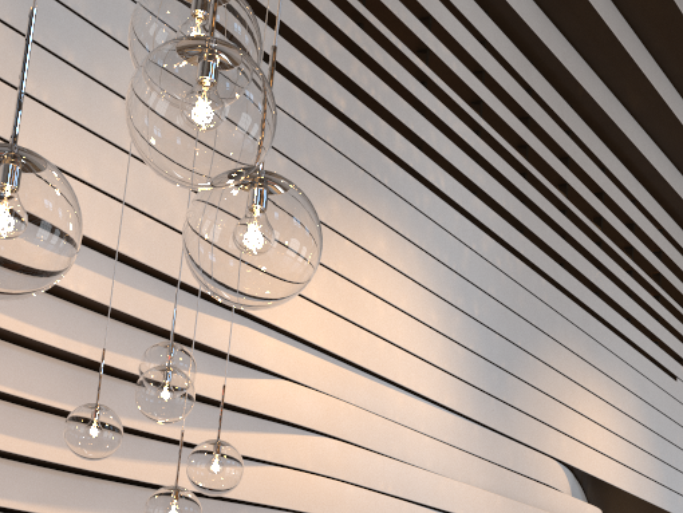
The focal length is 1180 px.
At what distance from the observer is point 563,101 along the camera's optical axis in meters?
7.75

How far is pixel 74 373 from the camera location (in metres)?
4.30

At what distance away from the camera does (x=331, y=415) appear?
519cm

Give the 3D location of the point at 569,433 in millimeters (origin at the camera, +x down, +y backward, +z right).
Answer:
(1091, -7301, 1433)

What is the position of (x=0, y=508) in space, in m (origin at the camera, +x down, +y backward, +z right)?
(0.90, -4.26, -1.23)

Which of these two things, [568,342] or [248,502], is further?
[568,342]

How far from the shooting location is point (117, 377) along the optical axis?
14.8 ft

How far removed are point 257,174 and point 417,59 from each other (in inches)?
190

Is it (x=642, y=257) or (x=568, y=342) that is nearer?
(x=568, y=342)

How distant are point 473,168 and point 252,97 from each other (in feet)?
17.2

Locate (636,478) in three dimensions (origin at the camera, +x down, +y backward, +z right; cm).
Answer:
(156, -822, 211)

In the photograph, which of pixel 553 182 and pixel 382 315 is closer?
pixel 382 315

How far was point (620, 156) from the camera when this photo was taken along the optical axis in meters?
8.53

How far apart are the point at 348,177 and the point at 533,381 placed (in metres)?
2.09

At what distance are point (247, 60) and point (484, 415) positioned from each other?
204 inches

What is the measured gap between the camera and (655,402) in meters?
8.66

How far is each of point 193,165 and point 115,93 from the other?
122 inches

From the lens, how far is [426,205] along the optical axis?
6.06 metres

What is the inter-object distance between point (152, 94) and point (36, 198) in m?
0.17

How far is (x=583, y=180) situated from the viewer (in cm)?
810

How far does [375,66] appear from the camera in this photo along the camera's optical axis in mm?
5858

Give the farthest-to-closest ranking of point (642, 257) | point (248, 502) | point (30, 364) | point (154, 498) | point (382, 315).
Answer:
point (642, 257) → point (382, 315) → point (248, 502) → point (30, 364) → point (154, 498)

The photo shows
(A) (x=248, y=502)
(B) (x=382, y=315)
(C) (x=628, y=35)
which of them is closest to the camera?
(A) (x=248, y=502)
